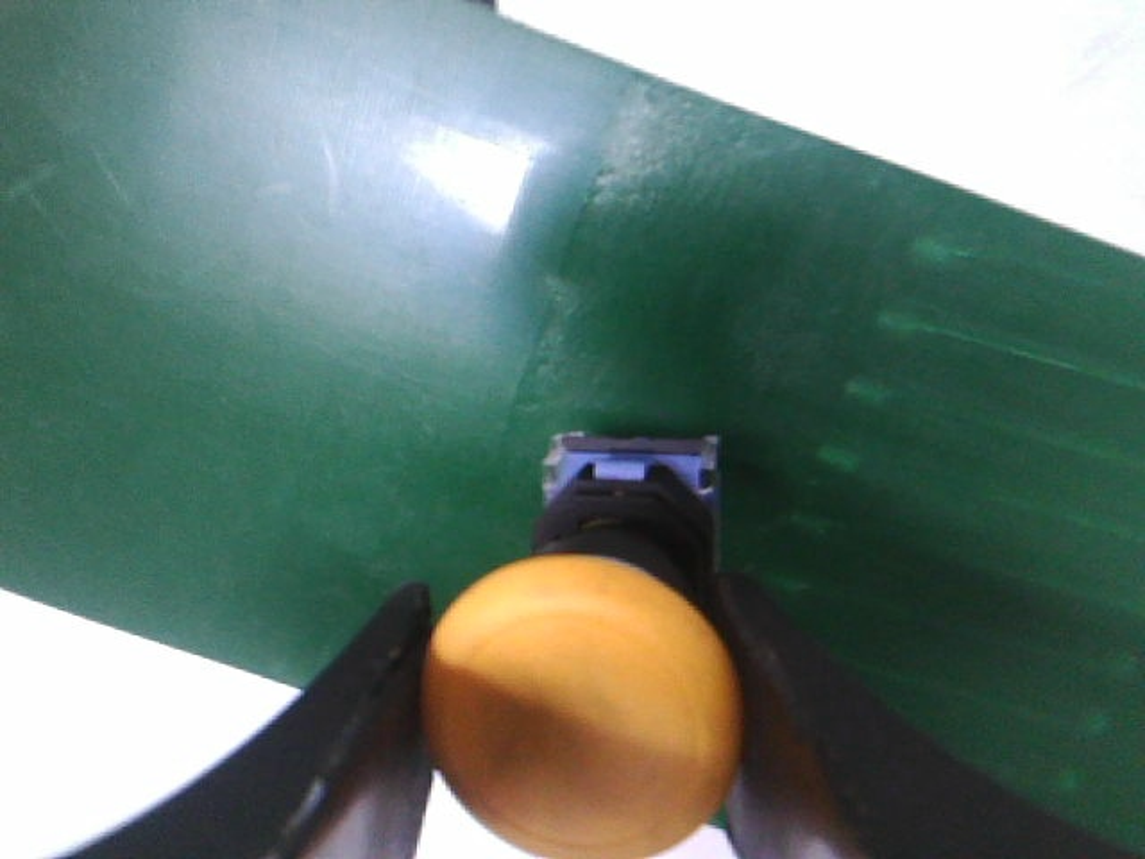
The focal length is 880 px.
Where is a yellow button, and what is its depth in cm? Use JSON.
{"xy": [582, 716], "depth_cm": 9.2}
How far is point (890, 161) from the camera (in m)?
0.171
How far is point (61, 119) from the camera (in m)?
0.176
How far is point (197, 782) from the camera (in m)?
0.072
